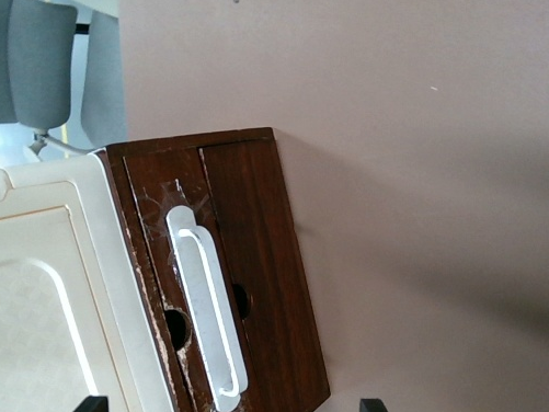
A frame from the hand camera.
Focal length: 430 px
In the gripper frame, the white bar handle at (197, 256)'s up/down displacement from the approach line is 4 mm up.
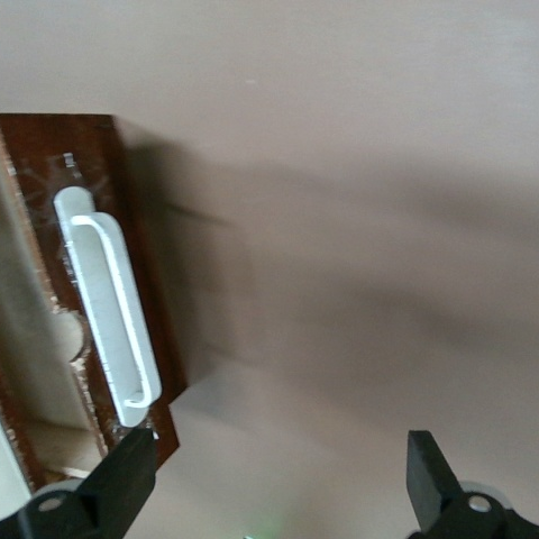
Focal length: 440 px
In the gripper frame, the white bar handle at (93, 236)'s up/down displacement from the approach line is 53 mm up.
